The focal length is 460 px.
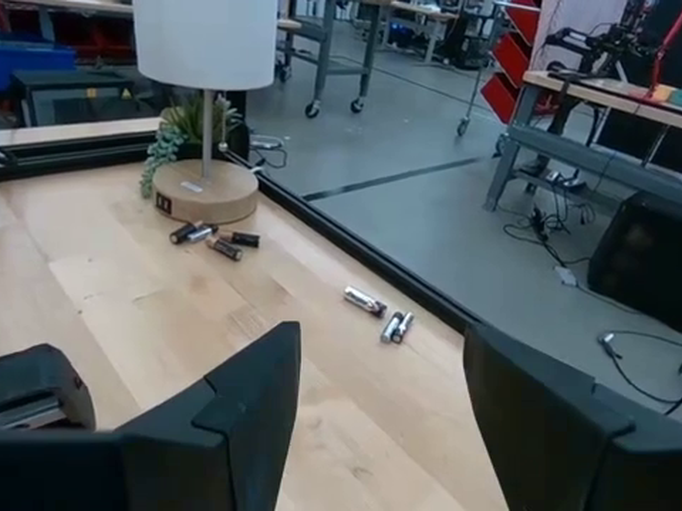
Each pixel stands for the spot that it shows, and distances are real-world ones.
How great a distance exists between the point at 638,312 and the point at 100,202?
7.717 feet

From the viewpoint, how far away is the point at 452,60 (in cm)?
582.5

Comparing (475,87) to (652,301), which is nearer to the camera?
(652,301)

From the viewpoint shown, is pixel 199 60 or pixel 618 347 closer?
pixel 199 60

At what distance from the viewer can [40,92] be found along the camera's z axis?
6.892 feet

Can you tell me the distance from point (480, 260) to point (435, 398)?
202.4cm

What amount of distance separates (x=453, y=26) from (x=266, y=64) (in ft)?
19.766

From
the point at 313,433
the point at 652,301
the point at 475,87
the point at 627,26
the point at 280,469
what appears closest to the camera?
the point at 280,469

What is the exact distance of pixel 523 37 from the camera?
117.90 inches

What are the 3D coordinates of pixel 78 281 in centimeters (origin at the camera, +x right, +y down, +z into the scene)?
(-26.3, 2.6, 46.0)

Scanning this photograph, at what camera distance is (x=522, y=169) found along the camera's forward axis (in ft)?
9.564

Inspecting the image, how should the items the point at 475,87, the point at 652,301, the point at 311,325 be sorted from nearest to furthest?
the point at 311,325 → the point at 652,301 → the point at 475,87

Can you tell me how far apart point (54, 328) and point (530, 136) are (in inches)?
107.83

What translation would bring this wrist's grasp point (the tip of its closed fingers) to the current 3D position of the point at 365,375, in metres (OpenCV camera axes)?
(0.011, 0.090, 0.309)

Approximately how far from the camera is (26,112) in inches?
83.93

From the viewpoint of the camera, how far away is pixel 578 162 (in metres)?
2.483

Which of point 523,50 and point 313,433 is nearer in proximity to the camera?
point 313,433

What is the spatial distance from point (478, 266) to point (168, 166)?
189.5 cm

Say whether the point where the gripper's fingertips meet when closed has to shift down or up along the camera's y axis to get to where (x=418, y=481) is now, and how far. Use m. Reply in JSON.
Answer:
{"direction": "down", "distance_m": 0.148}

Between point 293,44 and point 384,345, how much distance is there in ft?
15.522

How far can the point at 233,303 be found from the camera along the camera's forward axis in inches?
18.58

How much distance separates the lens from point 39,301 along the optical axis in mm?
428

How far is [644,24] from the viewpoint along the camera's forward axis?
8.353 ft

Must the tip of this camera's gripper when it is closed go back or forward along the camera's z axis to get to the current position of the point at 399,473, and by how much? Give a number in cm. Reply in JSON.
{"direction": "forward", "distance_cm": 23.2}

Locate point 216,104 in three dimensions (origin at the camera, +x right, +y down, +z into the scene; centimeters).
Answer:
(-17.6, -21.3, 64.9)

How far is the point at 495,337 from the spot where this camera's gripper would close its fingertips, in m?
0.025

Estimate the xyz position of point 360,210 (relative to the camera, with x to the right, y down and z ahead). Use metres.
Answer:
(0.107, -0.252, 2.604)
